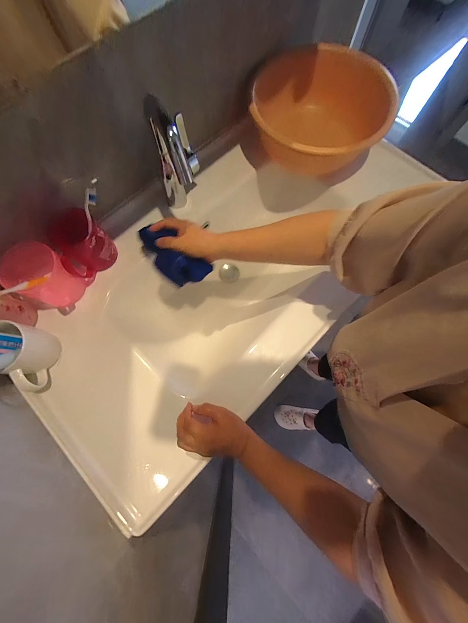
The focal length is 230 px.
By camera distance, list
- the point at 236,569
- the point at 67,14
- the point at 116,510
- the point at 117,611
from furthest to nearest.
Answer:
1. the point at 236,569
2. the point at 67,14
3. the point at 116,510
4. the point at 117,611

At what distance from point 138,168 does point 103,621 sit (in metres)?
0.757

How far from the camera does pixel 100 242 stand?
43.9 centimetres

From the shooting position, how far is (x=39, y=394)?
0.413m

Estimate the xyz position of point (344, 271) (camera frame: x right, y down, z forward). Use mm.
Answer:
(172, -62, 354)

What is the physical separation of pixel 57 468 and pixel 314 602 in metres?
1.382

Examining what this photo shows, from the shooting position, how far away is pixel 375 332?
0.290 meters

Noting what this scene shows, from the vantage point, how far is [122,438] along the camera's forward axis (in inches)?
17.21

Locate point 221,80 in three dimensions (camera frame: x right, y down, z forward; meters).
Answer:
(-0.031, -0.562, 0.566)

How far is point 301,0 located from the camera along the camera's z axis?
54.5 centimetres

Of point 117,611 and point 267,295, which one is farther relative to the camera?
point 267,295

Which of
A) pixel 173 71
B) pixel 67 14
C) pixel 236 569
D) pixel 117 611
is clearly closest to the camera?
pixel 117 611

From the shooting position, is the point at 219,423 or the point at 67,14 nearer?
the point at 219,423

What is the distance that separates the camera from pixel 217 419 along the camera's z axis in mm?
359

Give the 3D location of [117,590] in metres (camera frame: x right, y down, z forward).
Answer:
(-0.155, 0.369, 0.289)

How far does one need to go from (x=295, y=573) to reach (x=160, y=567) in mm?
1111

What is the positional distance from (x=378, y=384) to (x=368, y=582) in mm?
218

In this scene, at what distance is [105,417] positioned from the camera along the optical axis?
1.471ft

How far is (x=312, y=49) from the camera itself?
529 mm

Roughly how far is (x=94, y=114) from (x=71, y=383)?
53.0 centimetres

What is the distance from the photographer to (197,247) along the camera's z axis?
16.17 inches

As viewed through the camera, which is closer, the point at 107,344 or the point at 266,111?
the point at 107,344

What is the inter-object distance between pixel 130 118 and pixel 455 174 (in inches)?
86.94
